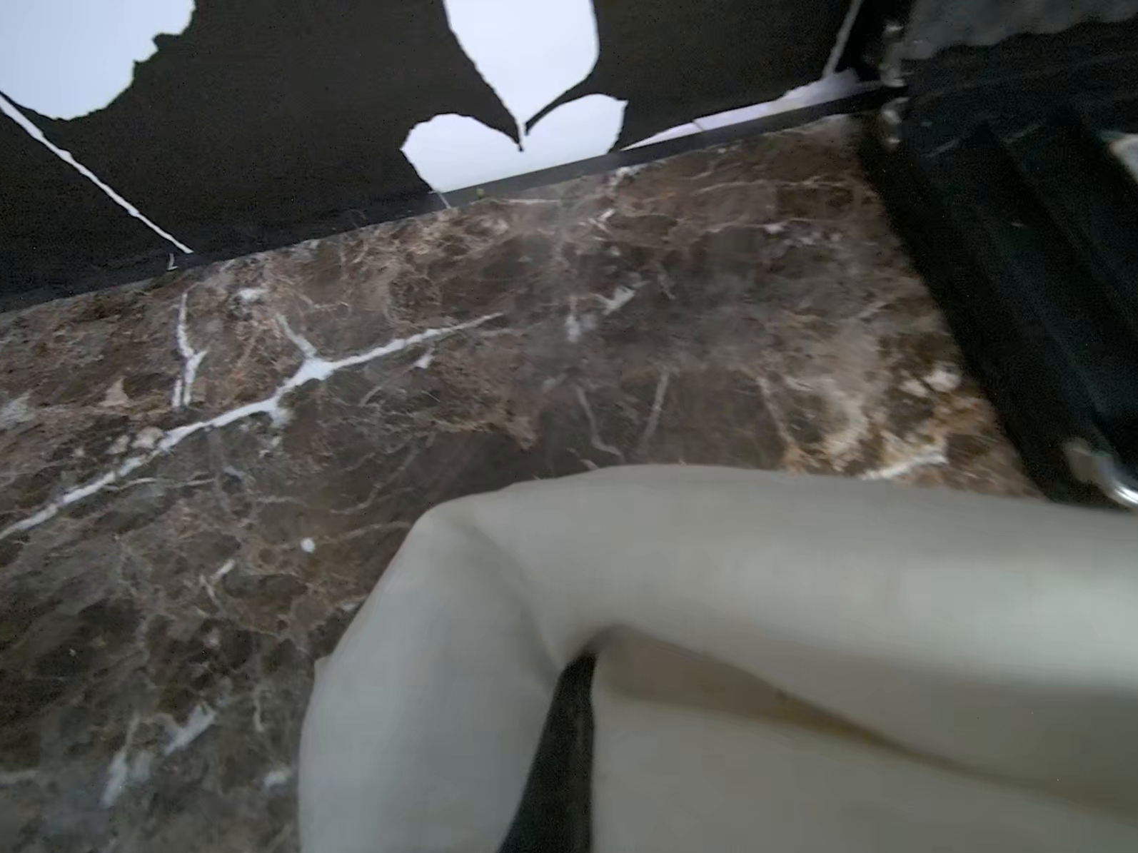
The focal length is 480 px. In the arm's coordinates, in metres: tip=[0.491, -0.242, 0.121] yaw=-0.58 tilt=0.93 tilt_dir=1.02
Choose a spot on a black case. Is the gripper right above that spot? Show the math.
Black case: at (1118, 301)
Going straight down, the gripper lands at: (613, 679)
Error right in the picture: about 0.227 m
Error up in the picture: about 0.138 m
Picture right, in the arm's axes = (cos(yaw), sin(yaw)) = (cos(-0.58), sin(-0.58)) = (0.836, -0.548)
Picture up, in the arm's axes = (-sin(yaw), cos(yaw)) = (0.548, 0.836)
Move = error right * picture right + error up * picture up = 0.227 * (0.836, -0.548) + 0.138 * (0.548, 0.836) = (0.265, -0.009) m
Target = tip + move = (0.491, -0.242) + (0.265, -0.009) = (0.756, -0.251) m
Distance to move = sqrt(0.265^2 + (-0.009)^2) = 0.265 m
Lined up (within 0.02 m)? 0.265 >= 0.02, so no
